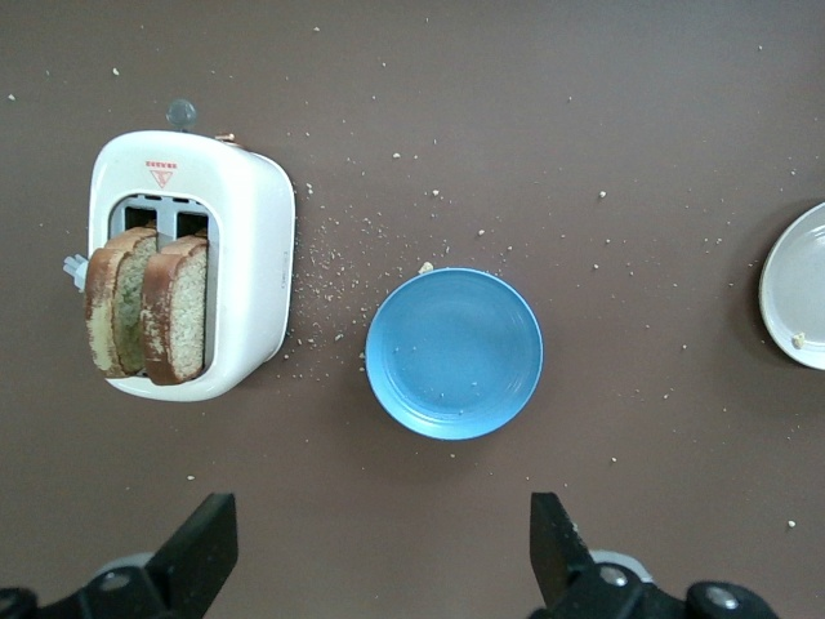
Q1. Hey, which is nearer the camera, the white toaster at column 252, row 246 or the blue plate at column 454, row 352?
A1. The white toaster.

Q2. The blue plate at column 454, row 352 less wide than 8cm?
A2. No.

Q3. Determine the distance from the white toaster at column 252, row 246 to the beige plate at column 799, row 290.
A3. Approx. 58.8cm.

